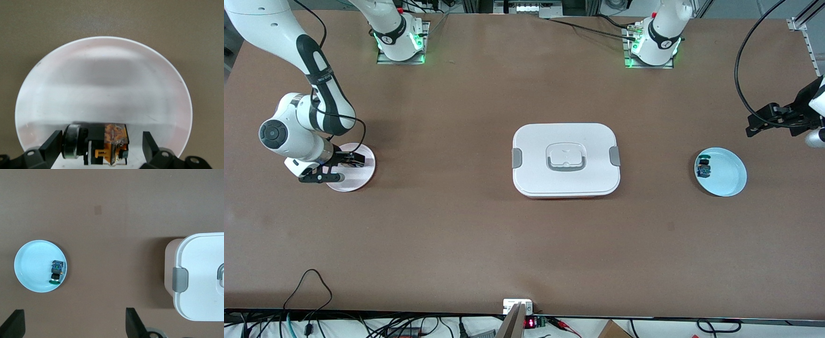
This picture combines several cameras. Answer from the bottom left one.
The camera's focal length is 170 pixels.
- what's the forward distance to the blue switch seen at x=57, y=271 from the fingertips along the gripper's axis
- Roughly 40.8 cm.
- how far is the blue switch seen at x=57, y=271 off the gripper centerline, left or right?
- Close to 9.1 cm to the left.
